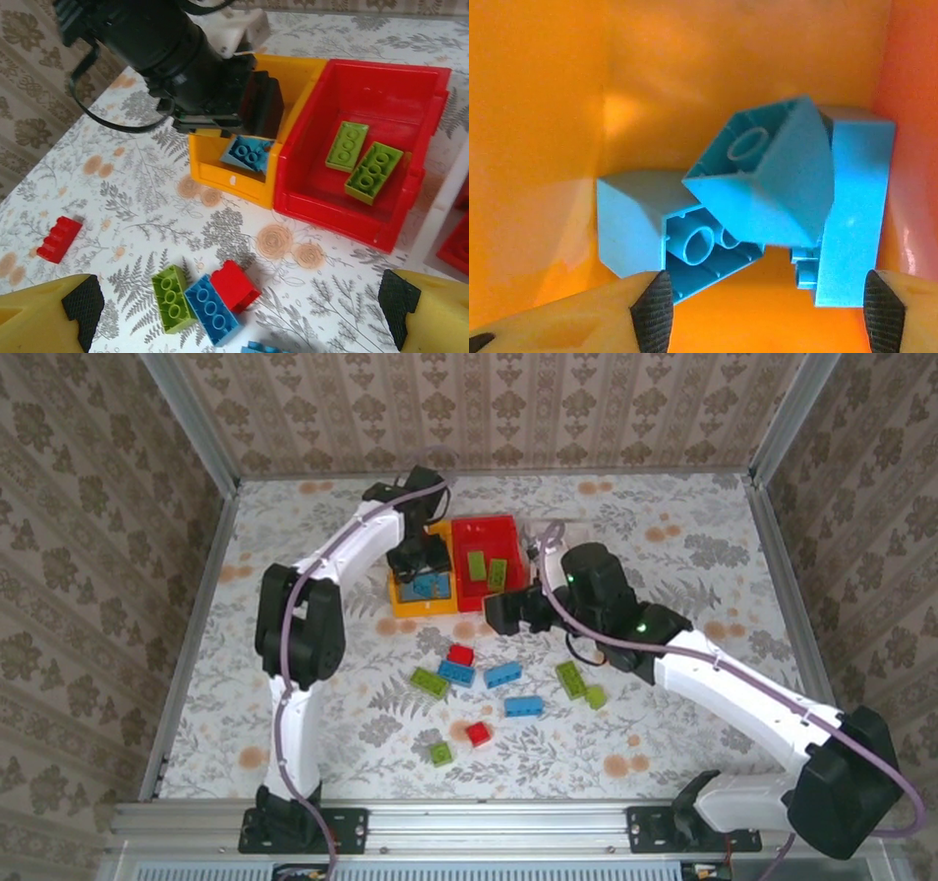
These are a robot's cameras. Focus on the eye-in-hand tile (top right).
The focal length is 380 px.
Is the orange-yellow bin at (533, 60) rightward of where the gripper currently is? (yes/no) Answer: no
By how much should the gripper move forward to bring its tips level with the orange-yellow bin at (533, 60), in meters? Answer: 0.022
